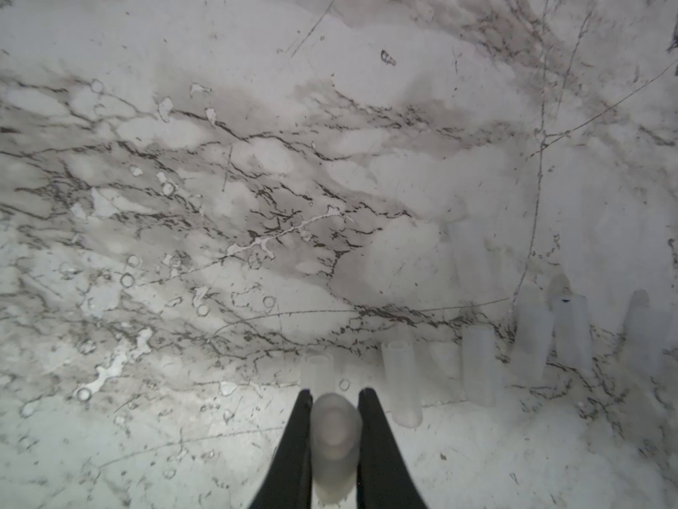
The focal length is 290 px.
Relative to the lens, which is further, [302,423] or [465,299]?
[465,299]

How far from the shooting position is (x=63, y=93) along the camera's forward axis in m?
0.116

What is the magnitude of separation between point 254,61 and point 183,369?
13.4cm

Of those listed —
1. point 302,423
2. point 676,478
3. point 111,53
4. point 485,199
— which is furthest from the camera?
point 676,478

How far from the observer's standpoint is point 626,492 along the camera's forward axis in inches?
7.06

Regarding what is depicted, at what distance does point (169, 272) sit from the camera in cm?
12.5

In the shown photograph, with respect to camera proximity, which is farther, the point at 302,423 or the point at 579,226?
the point at 579,226

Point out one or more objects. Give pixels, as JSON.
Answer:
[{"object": "clear cap", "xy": [335, 436]}]

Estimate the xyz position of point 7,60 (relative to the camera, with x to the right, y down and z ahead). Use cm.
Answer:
(-13.2, -7.2, 11.1)

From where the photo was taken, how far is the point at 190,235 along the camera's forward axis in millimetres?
127

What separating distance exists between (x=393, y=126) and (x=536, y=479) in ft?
0.662

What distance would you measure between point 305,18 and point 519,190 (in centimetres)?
14.0

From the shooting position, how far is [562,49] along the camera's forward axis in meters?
0.161

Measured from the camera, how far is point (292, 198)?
135 mm

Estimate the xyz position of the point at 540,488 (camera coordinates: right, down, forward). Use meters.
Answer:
(0.117, 0.126, 0.167)

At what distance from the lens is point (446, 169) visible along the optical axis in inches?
5.88

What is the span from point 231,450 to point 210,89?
0.153 meters

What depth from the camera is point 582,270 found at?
0.168m
